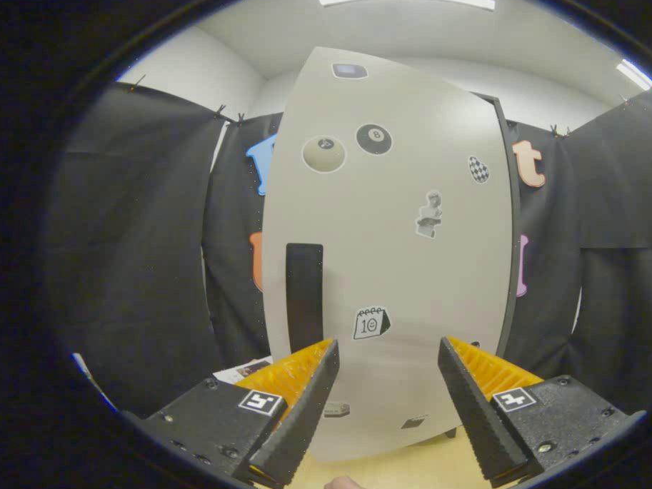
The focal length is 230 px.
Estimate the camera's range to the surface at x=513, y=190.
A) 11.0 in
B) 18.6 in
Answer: A
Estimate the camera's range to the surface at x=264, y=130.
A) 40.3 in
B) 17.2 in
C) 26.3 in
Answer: A
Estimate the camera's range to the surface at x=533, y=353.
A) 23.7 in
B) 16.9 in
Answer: A
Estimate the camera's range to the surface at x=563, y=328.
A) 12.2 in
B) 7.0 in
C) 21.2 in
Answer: C
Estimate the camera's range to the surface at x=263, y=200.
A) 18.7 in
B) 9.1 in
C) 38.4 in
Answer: C
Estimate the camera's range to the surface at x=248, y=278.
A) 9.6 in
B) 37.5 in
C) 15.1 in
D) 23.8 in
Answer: B
